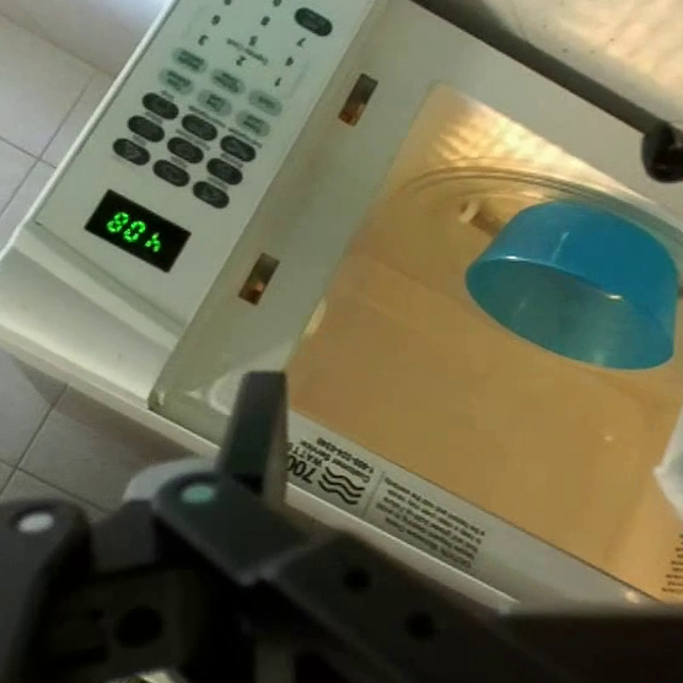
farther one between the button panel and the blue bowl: blue bowl
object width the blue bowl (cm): 10.1
